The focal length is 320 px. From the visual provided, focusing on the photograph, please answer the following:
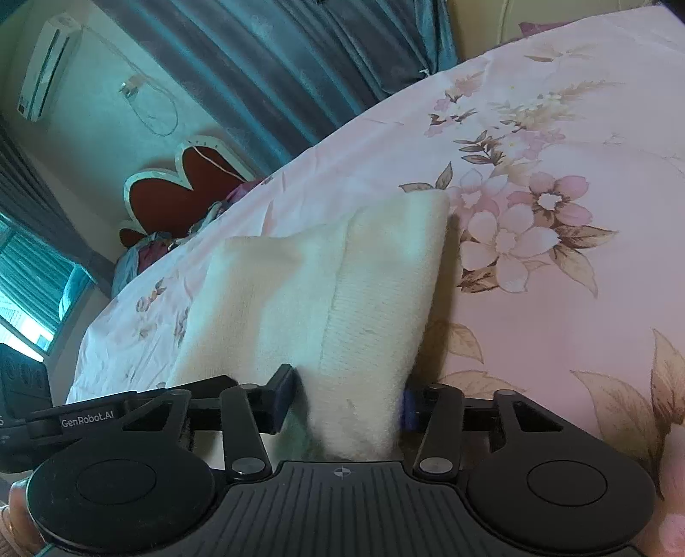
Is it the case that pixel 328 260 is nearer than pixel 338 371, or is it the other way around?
pixel 338 371

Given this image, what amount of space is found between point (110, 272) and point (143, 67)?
1597 mm

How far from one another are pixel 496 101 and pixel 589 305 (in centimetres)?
22.4

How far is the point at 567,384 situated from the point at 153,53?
188.3 cm

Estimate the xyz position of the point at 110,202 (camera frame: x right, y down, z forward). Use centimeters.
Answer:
(-179.6, -73.3, 192.2)

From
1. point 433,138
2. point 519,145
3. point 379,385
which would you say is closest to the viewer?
point 379,385

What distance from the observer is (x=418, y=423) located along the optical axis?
0.311 ft

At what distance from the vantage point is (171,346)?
0.364 metres

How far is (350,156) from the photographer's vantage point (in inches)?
13.14

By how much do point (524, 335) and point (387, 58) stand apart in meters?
1.418

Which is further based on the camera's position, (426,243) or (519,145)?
(519,145)

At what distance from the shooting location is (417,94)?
323 millimetres

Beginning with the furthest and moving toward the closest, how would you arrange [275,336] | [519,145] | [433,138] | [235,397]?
[433,138]
[519,145]
[275,336]
[235,397]

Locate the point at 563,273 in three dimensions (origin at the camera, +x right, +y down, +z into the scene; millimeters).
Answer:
(103, -11, 123)

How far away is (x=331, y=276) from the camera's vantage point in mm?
156

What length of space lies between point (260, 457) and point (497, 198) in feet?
0.614

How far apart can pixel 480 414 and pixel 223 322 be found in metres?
0.151

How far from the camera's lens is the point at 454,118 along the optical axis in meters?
0.256

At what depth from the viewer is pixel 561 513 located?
1.42 inches

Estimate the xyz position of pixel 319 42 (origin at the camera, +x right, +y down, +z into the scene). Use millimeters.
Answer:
(-93, -1072, 1034)

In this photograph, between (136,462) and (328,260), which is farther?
(328,260)

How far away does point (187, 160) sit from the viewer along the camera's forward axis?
5.274ft

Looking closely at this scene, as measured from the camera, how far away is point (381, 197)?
0.257m
